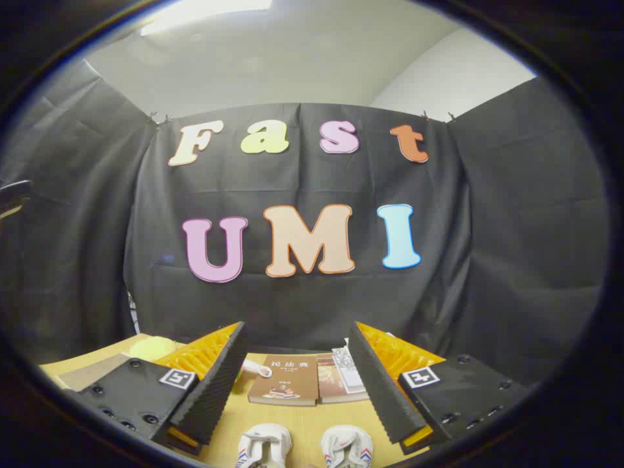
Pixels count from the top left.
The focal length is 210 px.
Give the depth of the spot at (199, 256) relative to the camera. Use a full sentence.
The spot at (199, 256) appears at a camera distance of 85.4 cm.
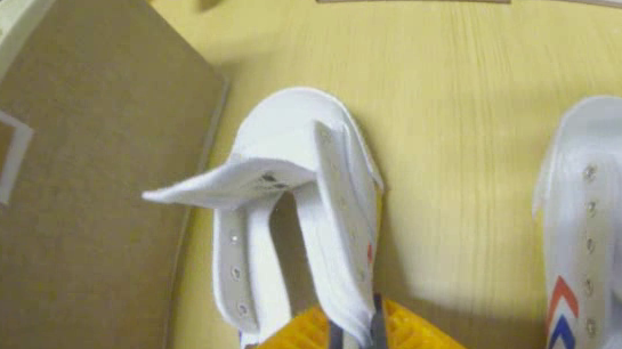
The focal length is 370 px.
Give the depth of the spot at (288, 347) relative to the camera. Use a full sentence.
The spot at (288, 347) appears at a camera distance of 11.0 cm.
